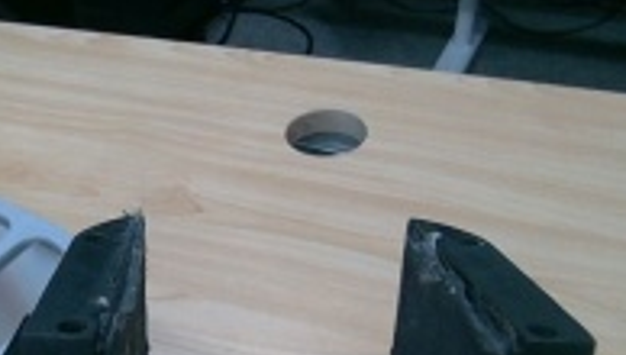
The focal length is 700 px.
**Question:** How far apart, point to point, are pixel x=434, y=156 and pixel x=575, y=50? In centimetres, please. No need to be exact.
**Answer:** 146 centimetres.

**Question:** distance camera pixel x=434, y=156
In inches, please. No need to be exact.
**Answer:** 17 inches.

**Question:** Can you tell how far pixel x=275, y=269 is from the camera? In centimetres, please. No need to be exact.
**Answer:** 35 centimetres.

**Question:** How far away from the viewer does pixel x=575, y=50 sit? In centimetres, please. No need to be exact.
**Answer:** 175 centimetres.

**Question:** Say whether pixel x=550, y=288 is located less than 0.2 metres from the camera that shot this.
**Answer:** Nope.

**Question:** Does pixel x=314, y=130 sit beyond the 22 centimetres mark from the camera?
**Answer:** Yep.

